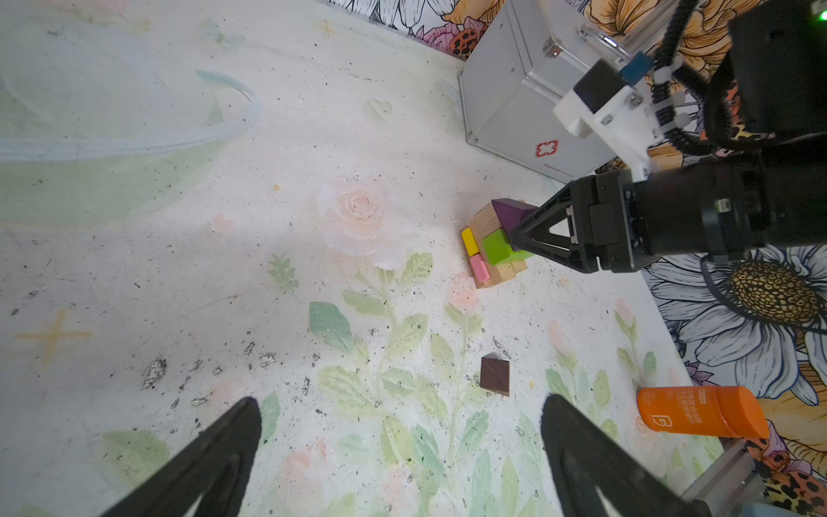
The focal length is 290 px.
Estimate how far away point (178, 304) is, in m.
0.22
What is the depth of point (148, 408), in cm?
19.0
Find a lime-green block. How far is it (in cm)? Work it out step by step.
Position in the image: (501, 253)
Opposite edges: (502, 229), (511, 261)
Span in the image = sqrt((511 - 502)^2 + (261 - 229)^2) = 33 px
True span: about 3.3 cm
Distance = focal length * true span / span in the image = 290 * 3.3 / 33 = 29.0 cm
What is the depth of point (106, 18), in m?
0.28
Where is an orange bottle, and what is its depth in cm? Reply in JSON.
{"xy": [687, 410], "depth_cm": 36.4}
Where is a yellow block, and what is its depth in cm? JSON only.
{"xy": [472, 248], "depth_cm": 34.8}
